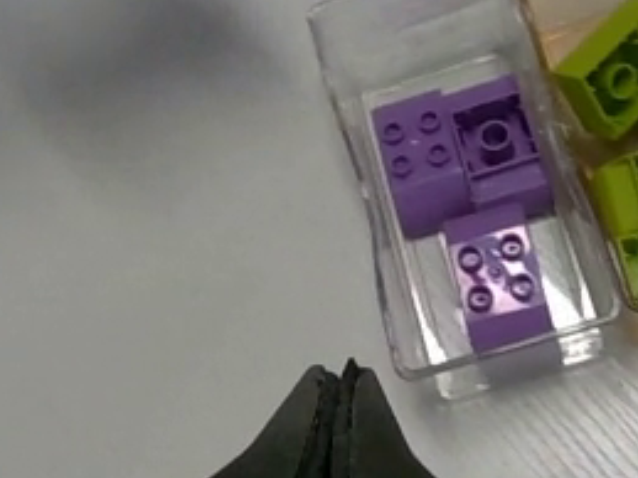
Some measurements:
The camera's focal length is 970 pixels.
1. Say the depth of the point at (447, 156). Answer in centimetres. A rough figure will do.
40 centimetres
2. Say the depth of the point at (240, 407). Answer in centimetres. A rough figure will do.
41 centimetres
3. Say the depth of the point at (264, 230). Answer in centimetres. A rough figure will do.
44 centimetres
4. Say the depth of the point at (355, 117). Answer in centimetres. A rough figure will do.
45 centimetres
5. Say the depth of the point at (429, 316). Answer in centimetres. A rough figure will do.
40 centimetres
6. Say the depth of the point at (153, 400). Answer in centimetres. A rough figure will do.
42 centimetres
